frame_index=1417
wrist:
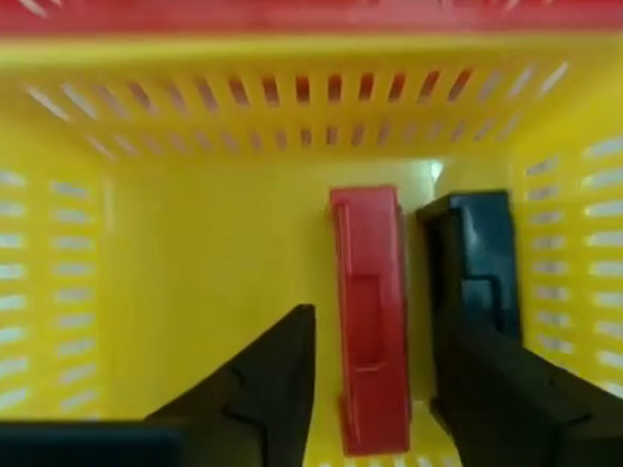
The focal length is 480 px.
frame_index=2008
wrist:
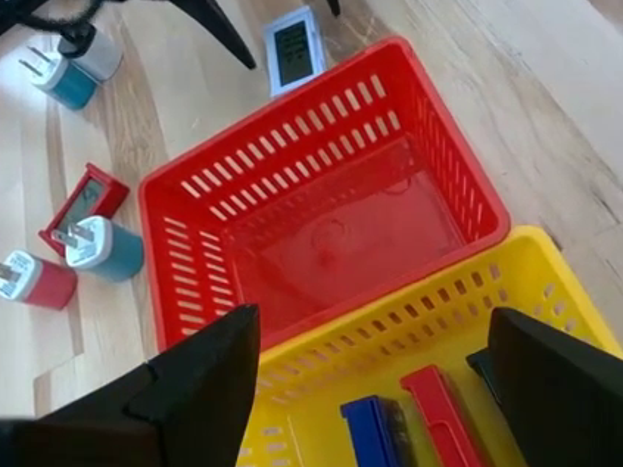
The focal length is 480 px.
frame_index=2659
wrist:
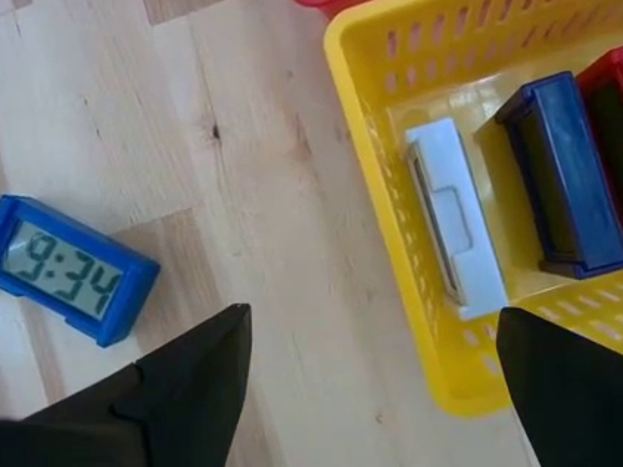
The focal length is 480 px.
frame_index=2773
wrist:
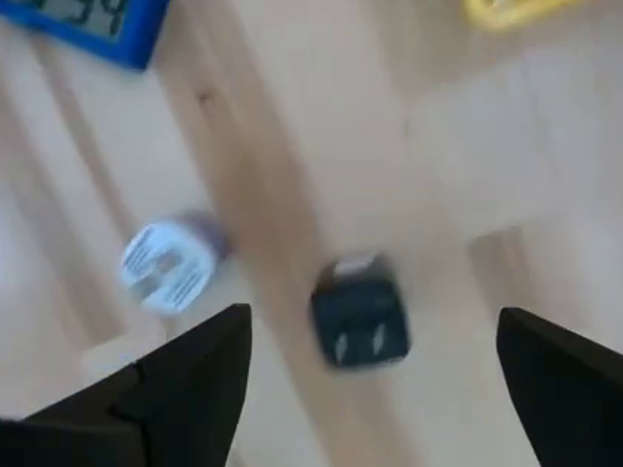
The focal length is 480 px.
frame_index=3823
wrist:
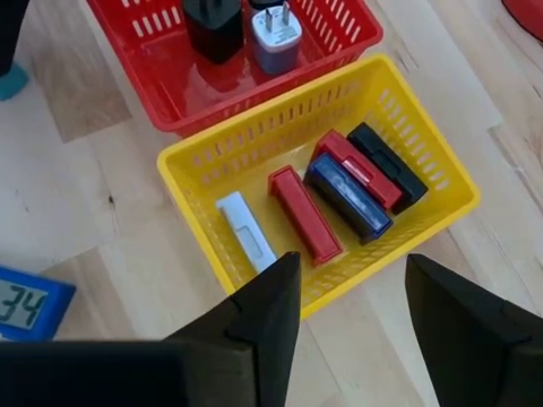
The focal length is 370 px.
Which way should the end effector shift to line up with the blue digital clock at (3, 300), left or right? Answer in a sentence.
That's left.
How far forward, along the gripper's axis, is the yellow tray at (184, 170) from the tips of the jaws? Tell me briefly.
10.9 cm forward.
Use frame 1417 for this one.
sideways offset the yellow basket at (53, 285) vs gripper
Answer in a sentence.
That's 8.1 cm left.
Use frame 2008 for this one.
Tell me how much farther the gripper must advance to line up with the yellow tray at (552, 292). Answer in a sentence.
I'd say 5.7 cm.
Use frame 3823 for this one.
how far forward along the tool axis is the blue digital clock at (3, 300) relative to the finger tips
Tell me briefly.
Looks like 7.8 cm.
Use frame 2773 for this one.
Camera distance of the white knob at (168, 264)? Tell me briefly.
16.7 cm, roughly.
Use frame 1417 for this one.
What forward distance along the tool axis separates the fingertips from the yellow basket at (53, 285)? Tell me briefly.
1.4 cm from the fingertips.
